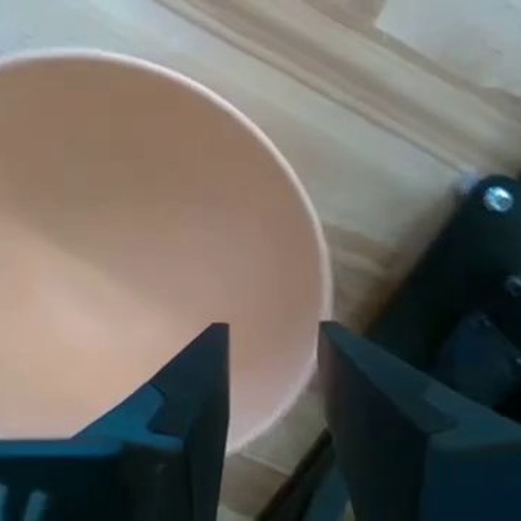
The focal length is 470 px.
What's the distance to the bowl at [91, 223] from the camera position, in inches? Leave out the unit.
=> 8.8
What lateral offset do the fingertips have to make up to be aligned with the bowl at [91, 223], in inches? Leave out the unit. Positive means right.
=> -3.1
